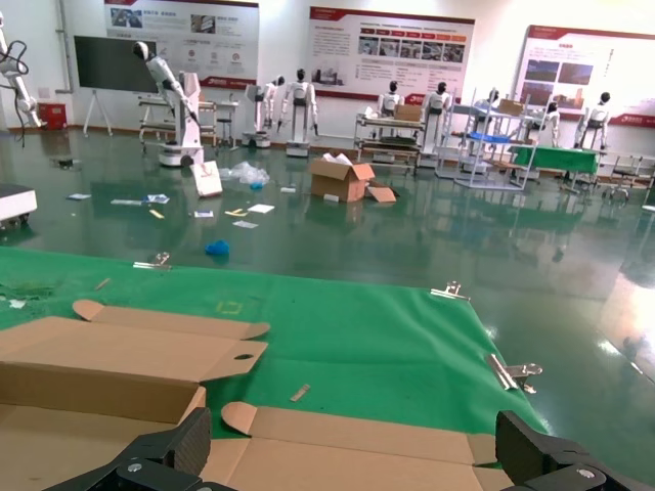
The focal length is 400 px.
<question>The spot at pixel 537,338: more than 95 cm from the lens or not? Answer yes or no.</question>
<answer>Yes</answer>
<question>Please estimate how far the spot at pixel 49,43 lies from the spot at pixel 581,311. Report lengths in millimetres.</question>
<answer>Roughly 8213 mm.</answer>
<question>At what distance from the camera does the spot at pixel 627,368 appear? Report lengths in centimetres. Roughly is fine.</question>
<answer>Roughly 207 cm from the viewpoint.</answer>
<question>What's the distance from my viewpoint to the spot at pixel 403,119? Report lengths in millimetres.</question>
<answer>The camera is 7040 mm from the spot at pixel 403,119.</answer>
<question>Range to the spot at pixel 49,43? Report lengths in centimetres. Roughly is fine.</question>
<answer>That's 645 cm.</answer>
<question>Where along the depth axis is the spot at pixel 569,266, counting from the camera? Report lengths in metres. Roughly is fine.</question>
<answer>It's about 3.45 m away.</answer>
